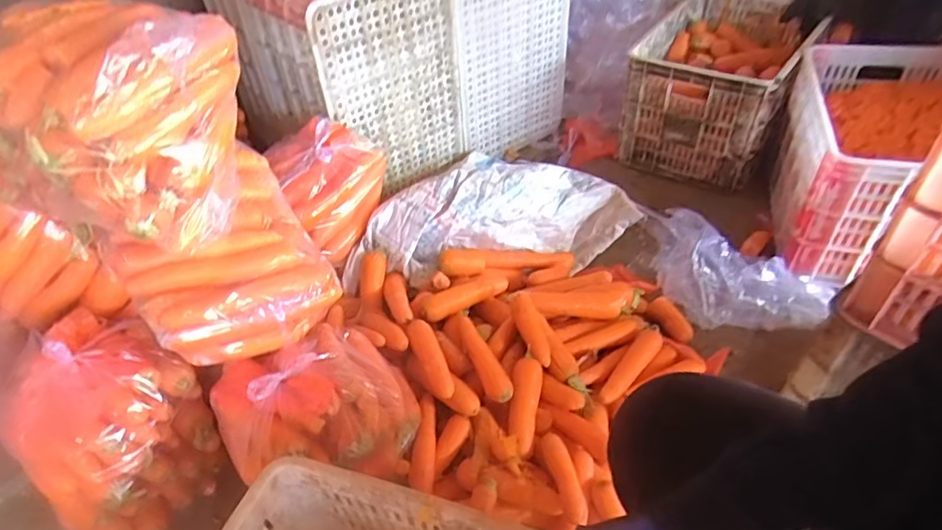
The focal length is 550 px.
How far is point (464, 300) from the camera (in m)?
1.06
